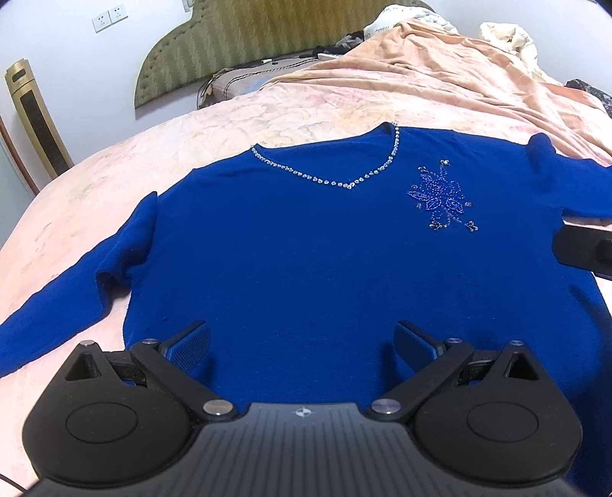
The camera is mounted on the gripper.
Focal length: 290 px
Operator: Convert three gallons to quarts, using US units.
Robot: Three US gallons is 12 quarts.
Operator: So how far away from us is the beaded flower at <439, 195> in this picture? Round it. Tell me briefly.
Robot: Roughly 10 inches from the viewpoint.
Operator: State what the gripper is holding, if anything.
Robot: The gripper doesn't appear to be holding anything, as its fingers are apart with nothing gripped between them.
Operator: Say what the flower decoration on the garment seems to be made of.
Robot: It seems to be made of small shiny beads.
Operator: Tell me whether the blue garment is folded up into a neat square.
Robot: No, the blue garment is spread out rather than folded into a square.
